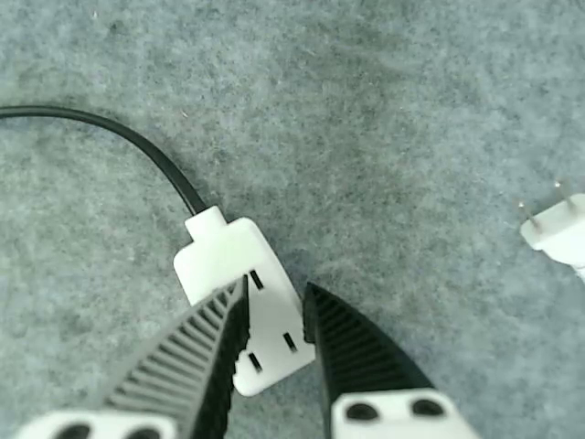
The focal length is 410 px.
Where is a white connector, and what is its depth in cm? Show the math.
Location: (226, 251)
Edge pixels: (199, 214), (285, 377)
Size in the image = √((285 - 199)² + (377 - 214)²) = 184 px
Real size ≈ 5.7 cm
Depth = focal length · real size / size in the image = 410 · 5.7 / 184 = 12.7 cm
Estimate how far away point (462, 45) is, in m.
0.152
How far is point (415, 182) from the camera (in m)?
0.150
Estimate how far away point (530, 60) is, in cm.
15.6
